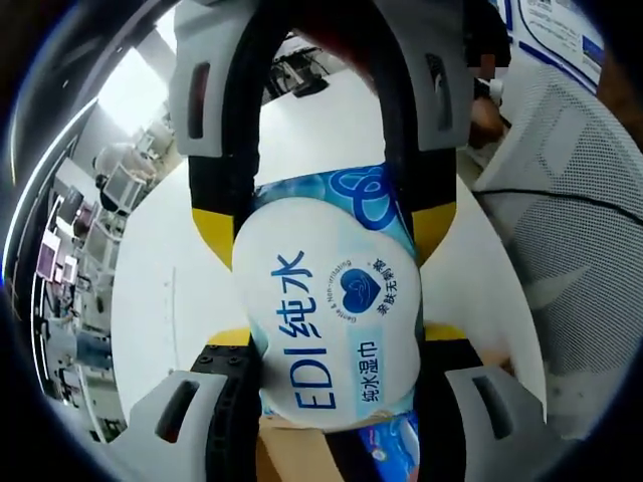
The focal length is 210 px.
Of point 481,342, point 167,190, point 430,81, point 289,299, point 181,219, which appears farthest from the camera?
point 167,190

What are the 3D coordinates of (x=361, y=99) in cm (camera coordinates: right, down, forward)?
(6.7, -29.4, 40.0)

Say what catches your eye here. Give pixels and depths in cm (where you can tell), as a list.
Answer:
- mesh chair [578,241]
- wipes pack [332,321]: 7.2 cm

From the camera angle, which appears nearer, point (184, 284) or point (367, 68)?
point (367, 68)

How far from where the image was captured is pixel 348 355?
70 millimetres

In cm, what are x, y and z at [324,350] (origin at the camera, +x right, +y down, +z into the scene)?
(-0.2, 4.4, 7.1)

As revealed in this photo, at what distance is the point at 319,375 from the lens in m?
0.069

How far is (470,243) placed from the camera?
21.7 centimetres

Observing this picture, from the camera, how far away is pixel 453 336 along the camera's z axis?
0.079 metres

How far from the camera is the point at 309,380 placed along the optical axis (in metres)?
0.070

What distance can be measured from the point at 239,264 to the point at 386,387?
7.7cm

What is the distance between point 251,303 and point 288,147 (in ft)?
1.256

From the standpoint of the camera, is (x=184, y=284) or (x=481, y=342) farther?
(x=184, y=284)

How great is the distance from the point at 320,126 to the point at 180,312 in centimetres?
46.9

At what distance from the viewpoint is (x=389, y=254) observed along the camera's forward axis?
7.5 centimetres

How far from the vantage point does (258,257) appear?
3.07 inches

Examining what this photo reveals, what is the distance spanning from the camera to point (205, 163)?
6.6cm

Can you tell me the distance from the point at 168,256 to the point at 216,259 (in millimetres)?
199
